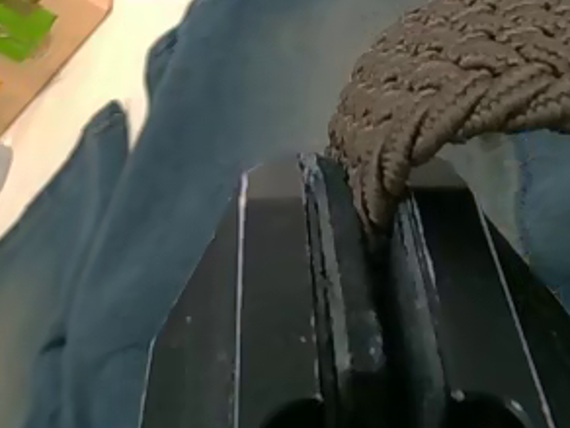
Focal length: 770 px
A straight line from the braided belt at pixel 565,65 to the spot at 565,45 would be 0.1 inches long.
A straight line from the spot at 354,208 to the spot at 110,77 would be 16.4 inches long.
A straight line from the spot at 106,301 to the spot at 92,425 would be 1.8 inches long.
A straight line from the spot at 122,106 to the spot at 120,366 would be 7.2 inches long.
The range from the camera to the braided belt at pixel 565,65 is 2.8 inches.
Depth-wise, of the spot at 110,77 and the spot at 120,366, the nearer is the spot at 120,366.
